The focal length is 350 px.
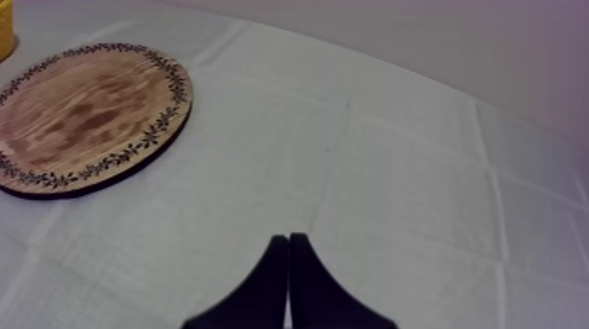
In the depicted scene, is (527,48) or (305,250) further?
(527,48)

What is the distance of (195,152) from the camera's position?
360 mm

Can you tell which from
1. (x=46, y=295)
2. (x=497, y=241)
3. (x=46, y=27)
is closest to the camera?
(x=46, y=295)

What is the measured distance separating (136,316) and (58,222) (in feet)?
0.391

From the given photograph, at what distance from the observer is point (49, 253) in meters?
0.237

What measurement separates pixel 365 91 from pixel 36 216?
0.463 m

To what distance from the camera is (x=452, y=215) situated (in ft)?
1.211

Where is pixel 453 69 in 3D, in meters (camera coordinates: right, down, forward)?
(0.295, -0.177, 0.580)

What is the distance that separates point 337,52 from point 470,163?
29.7 cm

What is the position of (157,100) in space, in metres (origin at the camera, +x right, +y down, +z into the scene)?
(-0.165, -0.077, 0.391)

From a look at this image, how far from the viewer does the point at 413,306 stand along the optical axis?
279mm

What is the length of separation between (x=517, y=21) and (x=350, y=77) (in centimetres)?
34.5

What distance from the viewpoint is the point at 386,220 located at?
0.347m

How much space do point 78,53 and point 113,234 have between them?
1.077 feet

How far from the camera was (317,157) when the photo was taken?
1.285 feet

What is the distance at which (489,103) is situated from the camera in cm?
58.5

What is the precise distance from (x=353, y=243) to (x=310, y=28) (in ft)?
1.408

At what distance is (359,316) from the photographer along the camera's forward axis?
66 mm

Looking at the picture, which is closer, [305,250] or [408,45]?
[305,250]

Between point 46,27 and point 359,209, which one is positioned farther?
point 46,27

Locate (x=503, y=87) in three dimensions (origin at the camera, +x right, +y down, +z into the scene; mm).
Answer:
(402, -149, 569)

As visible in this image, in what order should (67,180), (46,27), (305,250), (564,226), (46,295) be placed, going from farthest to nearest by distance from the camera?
1. (46,27)
2. (564,226)
3. (67,180)
4. (46,295)
5. (305,250)

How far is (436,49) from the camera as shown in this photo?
22.40 inches
